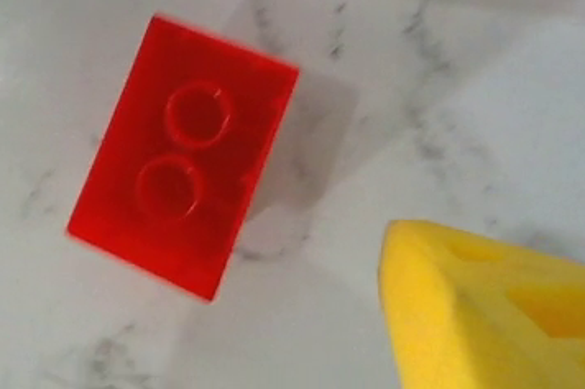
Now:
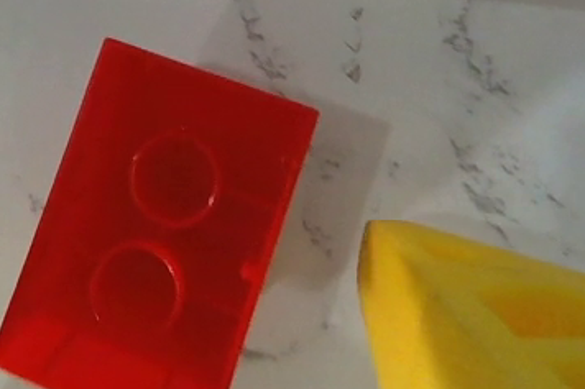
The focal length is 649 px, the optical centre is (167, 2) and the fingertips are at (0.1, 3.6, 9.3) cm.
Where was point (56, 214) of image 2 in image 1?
[113, 136]
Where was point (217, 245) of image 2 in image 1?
[224, 163]
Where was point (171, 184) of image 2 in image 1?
[194, 118]
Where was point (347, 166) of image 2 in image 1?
[328, 120]
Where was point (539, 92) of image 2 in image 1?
[476, 71]
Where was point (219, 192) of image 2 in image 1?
[228, 124]
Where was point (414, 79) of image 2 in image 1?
[381, 58]
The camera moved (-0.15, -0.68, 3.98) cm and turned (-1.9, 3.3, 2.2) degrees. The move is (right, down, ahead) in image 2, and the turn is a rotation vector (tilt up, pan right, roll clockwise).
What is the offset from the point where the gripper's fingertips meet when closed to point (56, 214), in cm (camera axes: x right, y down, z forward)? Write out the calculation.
Match in image 1: (113, 136)
Lens distortion: small
Without the rotation = (113, 136) rotated by (1.9, -3.3, -2.2) degrees = (80, 117)
Disparity in y = 117 − 214 = -97 px
Pixels from centre = 117 − 2 = 115 px
Depth = (focal length × move down − pixels from centre × move ahead) / disparity = (649 × (-0.68) − 115 × 3.98) / (-97) = (-441.32 − 457.7) / (-97) = -899.02 / (-97) = 9.3 cm
Right of the camera = (x − centre x) × depth / focal length = (56 − 167) × 9.3 / 649 = -1.6 cm
Down from the camera = (y − centre y) × depth / focal length = (214 − 2) × 9.3 / 649 = 3.0 cm
From the fingertips = (right, down, depth) − fingertips = (-1.6, 3.0, 9.3) − (0.1, 3.6, 9.3) = (-1.7, -0.6, 0.0) cm
Would the fingertips close on that exact spot? yes
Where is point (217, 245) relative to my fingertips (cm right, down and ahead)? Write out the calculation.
Match in image 1: (224, 163)
Lens distortion: small
Without the rotation = (224, 163) rotated by (1.9, -3.3, -2.2) degrees = (192, 138)
Disparity in y = 138 − 245 = -107 px
Pixels from centre = 138 − 2 = 136 px
Depth = (focal length × move down − pixels from centre × move ahead) / disparity = (649 × (-0.68) − 136 × 3.98) / (-107) = (-441.32 − 541.28) / (-107) = -982.6 / (-107) = 9.2 cm
Right of the camera = (x − centre x) × depth / focal length = (217 − 167) × 9.2 / 649 = 0.7 cm
Down from the camera = (y − centre y) × depth / focal length = (245 − 2) × 9.2 / 649 = 3.4 cm
From the fingertips = (right, down, depth) − fingertips = (0.7, 3.4, 9.2) − (0.1, 3.6, 9.3) = (0.6, -0.2, -0.1) cm
Would the fingertips close on that exact spot? yes
